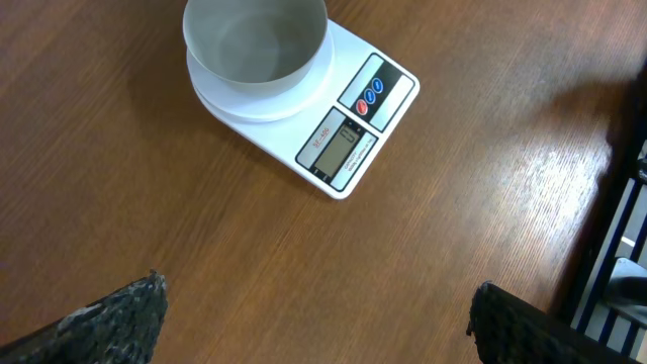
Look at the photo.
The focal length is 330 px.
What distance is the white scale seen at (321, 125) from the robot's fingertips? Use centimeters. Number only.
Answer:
24.1
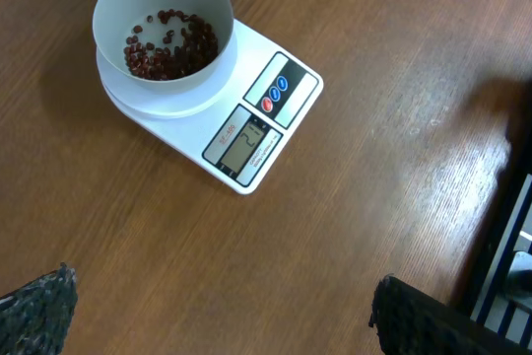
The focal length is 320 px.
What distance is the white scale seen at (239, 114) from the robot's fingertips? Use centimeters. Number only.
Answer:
24.7
